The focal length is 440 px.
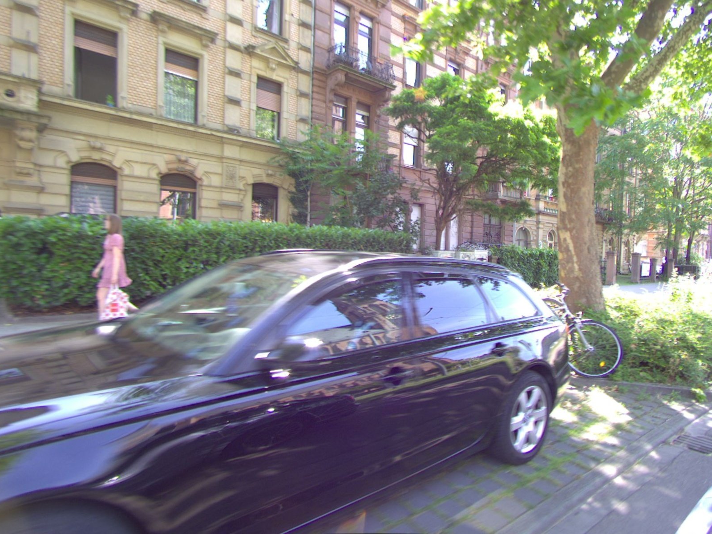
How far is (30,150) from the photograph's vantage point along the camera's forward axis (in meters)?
11.9

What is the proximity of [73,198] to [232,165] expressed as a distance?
4754 millimetres

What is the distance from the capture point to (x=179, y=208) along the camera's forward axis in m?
18.7

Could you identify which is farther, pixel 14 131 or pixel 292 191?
pixel 292 191

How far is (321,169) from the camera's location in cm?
1465

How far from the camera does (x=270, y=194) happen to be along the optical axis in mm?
16918

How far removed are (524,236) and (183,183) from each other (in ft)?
72.9

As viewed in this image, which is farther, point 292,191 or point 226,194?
point 292,191

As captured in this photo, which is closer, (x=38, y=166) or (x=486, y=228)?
(x=38, y=166)

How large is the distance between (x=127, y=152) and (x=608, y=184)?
29811 mm

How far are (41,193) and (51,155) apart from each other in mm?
1030

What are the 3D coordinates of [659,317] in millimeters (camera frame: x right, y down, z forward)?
(4280, 677, 6044)

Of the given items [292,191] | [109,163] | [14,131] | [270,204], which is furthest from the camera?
[270,204]

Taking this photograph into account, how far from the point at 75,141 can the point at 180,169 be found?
286cm

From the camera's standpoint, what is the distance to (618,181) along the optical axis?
108 feet

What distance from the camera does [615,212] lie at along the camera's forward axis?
102ft

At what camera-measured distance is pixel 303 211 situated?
17.2 metres

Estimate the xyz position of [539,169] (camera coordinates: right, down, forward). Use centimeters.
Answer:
(598, -305, 1410)

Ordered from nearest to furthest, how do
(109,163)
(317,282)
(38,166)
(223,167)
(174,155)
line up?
(317,282) → (38,166) → (109,163) → (174,155) → (223,167)

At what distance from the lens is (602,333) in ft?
18.2

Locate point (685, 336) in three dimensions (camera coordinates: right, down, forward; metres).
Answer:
(3.96, 0.81, 5.13)

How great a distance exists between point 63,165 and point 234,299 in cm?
1271

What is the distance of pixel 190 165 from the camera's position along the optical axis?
14734mm
